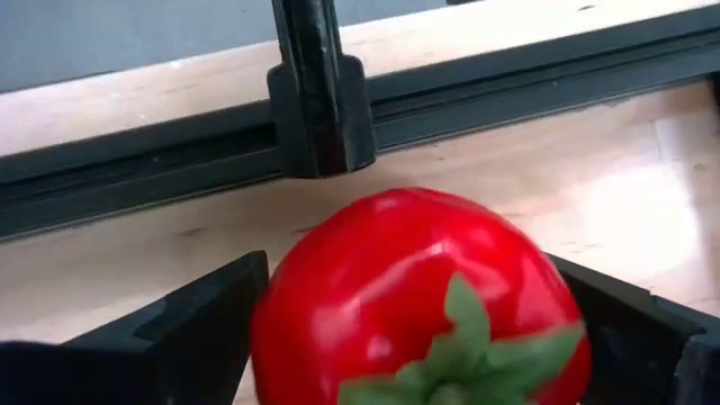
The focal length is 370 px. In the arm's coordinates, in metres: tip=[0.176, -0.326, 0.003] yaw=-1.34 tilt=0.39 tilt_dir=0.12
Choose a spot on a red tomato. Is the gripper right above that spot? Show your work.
Red tomato: at (416, 304)
Going straight down, the gripper lands at: (401, 266)
Gap right in the picture ≈ -0.003 m
Gap up in the picture ≈ -0.001 m
Picture right, in the arm's axes = (cos(yaw), sin(yaw)) = (cos(-1.34), sin(-1.34)) = (0.229, -0.973)
Picture up, in the arm's axes = (-sin(yaw), cos(yaw)) = (0.973, 0.229)
Move = gap right × picture right + gap up × picture up = -0.003 × (0.229, -0.973) + (-0.001) × (0.973, 0.229) = (-0.002, 0.003) m
Target = tip + move = (0.176, -0.326) + (-0.002, 0.003) = (0.174, -0.323) m
Distance to move = √((-0.002)² + 0.003²) = 0.004 m
Lined up (within 0.02 m)? 0.004 < 0.02, so yes
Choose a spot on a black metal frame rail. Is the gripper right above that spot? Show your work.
Black metal frame rail: at (450, 104)
Going straight down, the gripper lands at: (401, 266)
Gap right in the picture ≈ 0.014 m
Gap up in the picture ≈ 0.048 m
Picture right, in the arm's axes = (cos(yaw), sin(yaw)) = (cos(-1.34), sin(-1.34)) = (0.229, -0.973)
Picture up, in the arm's axes = (-sin(yaw), cos(yaw)) = (0.973, 0.229)
Move = gap right × picture right + gap up × picture up = 0.014 × (0.229, -0.973) + 0.048 × (0.973, 0.229) = (0.050, -0.003) m
Target = tip + move = (0.176, -0.326) + (0.050, -0.003) = (0.226, -0.329) m
Distance to move = √(0.050² + (-0.003)²) = 0.050 m
Lined up (within 0.02 m)? 0.050 ≥ 0.02, so no
